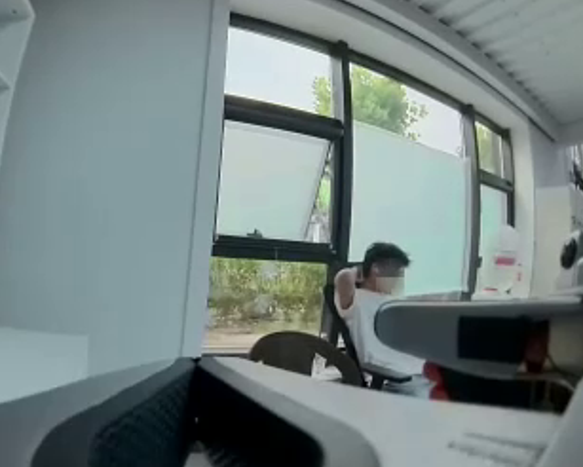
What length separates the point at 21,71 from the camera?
0.73 meters

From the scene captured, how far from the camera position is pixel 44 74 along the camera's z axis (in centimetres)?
79.5

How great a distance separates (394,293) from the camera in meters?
1.57

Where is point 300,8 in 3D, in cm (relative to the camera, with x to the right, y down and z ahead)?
(15.6, -137.7, 154.2)

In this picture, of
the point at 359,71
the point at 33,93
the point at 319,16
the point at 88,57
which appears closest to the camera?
the point at 33,93

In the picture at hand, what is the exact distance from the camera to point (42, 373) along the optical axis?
0.49 m

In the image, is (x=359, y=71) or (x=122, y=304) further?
(x=359, y=71)

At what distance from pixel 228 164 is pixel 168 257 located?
70.7cm

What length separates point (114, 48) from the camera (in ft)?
3.13

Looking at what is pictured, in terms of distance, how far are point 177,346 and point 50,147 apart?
3.408 ft

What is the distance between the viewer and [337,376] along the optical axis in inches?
61.17

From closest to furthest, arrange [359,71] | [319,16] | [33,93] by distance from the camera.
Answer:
[33,93], [319,16], [359,71]

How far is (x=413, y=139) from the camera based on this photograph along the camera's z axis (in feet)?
7.59

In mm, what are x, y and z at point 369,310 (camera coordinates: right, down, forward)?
(405, 388, 1524)

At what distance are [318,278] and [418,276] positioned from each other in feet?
3.14

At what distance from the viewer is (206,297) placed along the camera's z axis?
1.23 meters

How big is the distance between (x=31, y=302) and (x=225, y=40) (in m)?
1.53

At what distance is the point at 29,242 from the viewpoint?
81.0 centimetres

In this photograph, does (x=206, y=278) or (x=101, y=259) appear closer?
(x=101, y=259)

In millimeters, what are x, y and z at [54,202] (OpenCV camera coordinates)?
(-918, -114, 860)

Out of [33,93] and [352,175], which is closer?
[33,93]

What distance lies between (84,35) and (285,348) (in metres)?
1.76

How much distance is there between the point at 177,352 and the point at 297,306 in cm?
88.6
